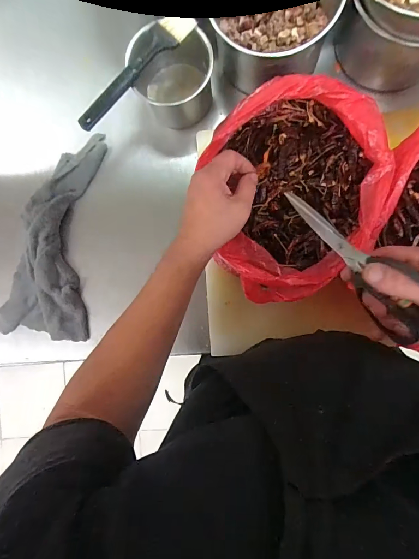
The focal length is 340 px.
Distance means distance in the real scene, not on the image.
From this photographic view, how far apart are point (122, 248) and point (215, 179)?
0.839 feet

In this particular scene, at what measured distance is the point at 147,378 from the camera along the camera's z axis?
379mm

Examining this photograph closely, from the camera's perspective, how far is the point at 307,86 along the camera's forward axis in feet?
1.29

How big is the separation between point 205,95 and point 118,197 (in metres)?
0.21

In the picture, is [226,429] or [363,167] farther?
[363,167]

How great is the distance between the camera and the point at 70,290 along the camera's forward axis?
1.771ft

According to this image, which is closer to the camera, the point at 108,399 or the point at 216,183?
the point at 108,399

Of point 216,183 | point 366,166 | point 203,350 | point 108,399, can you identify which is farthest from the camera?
point 203,350

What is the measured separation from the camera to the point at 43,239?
1.729ft

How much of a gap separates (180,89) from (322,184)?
0.916ft

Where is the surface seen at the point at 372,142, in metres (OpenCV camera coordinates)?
(0.189, -0.159, 0.390)

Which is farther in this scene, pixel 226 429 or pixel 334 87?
pixel 334 87

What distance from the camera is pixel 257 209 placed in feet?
1.49

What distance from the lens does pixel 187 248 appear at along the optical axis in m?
0.38

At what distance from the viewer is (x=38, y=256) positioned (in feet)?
1.73

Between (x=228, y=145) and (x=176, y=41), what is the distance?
0.509ft

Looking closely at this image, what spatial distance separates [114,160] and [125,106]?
8.7 cm

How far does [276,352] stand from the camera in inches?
15.27

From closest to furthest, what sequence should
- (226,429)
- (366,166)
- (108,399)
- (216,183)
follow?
1. (226,429)
2. (108,399)
3. (216,183)
4. (366,166)

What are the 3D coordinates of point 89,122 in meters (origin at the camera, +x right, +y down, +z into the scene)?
(-0.165, -0.216, 0.464)

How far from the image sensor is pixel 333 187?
1.429 ft

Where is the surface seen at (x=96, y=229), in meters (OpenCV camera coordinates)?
(-0.187, -0.084, 0.560)

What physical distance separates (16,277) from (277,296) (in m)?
0.42
